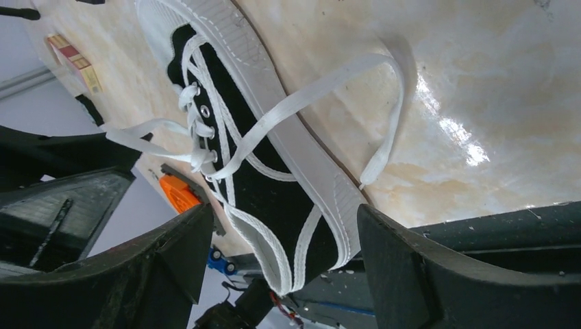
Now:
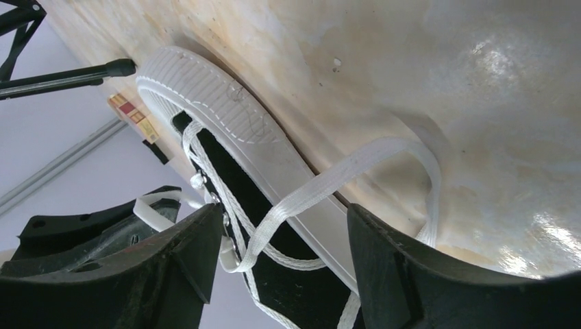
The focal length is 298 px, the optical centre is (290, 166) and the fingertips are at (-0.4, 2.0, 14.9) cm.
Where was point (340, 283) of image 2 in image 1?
[306, 196]
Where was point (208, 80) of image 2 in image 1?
[215, 2]
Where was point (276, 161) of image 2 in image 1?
[264, 86]
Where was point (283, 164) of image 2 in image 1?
[269, 90]
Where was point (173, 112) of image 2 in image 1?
[178, 23]
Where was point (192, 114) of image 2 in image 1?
[198, 28]
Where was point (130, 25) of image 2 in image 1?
out of view
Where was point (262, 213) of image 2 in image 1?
[249, 127]
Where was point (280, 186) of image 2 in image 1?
[265, 106]
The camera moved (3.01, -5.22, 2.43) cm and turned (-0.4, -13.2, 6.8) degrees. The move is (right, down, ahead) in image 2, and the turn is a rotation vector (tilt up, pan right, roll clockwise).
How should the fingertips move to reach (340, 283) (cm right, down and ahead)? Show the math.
Match in image 1: (306, 196)
Lens distortion: small
Without the rotation = (306, 196) rotated by (0.4, 13.2, -6.8) degrees = (380, 189)
Disparity in y = 189 - 283 = -94 px
Pixels from centre = 189 - 166 = 23 px
Depth = (focal length · move down - pixels from centre · move ahead) / disparity = (298 · (-5.22) - 23 · 2.43) / (-94) = (-1555.56 - 55.89) / (-94) = -1611.45 / (-94) = 17.1 cm
Right of the camera = (x - centre x) · depth / focal length = (340 - 290) · 17.1 / 298 = 2.9 cm
Down from the camera = (y - centre y) · depth / focal length = (283 - 166) · 17.1 / 298 = 6.7 cm
From the fingertips = (right, down, depth) - fingertips = (2.9, 6.7, 17.1) - (-0.4, 2.0, 14.9) = (3.3, 4.7, 2.2) cm
Would the fingertips close on that exact spot? no
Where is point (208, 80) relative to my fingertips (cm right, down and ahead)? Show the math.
Match in image 1: (215, 2)
Lens distortion: small
Without the rotation = (215, 2) rotated by (0.4, 13.2, -6.8) degrees = (267, 11)
Disparity in y = 11 - 80 = -69 px
Pixels from centre = 11 - 166 = -155 px
Depth = (focal length · move down - pixels from centre · move ahead) / disparity = (298 · (-5.22) - (-155) · 2.43) / (-69) = (-1555.56 - (-376.65)) / (-69) = -1178.91 / (-69) = 17.1 cm
Right of the camera = (x - centre x) · depth / focal length = (208 - 290) · 17.1 / 298 = -4.7 cm
Down from the camera = (y - centre y) · depth / focal length = (80 - 166) · 17.1 / 298 = -4.9 cm
From the fingertips = (right, down, depth) - fingertips = (-4.7, -4.9, 17.1) - (-0.4, 2.0, 14.9) = (-4.3, -6.9, 2.2) cm
Would the fingertips close on that exact spot? no
